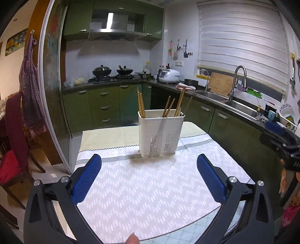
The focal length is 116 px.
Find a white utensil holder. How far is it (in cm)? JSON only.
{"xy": [161, 133], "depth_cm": 36.1}
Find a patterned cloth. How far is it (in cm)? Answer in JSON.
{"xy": [150, 191], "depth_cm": 28.0}
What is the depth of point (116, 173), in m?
0.329
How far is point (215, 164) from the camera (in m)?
0.363
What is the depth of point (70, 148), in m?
1.343
